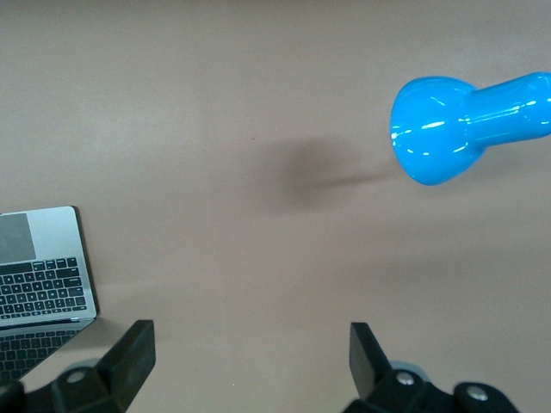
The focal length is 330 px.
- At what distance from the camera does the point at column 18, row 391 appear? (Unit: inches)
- 4.1 in
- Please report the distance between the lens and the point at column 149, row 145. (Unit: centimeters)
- 57.3 cm
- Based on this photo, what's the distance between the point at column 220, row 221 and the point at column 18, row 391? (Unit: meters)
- 0.489 m
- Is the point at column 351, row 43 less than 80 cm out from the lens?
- yes
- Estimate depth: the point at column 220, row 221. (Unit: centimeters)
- 59.2 cm
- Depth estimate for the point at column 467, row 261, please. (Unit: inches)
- 23.9 in
